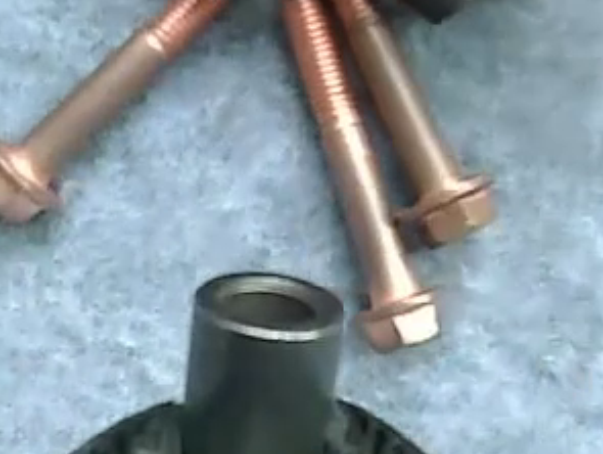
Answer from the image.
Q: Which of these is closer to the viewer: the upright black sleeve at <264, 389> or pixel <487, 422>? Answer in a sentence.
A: It's the upright black sleeve at <264, 389>.
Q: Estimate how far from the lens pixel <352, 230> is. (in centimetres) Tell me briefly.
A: About 18.5 cm from the camera.
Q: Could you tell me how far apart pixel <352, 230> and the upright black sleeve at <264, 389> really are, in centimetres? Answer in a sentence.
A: I get 8.8 cm.
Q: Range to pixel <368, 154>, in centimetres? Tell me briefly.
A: About 18.4 cm from the camera.
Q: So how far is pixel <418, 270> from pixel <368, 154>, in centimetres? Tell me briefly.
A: Roughly 2.7 cm in a straight line.
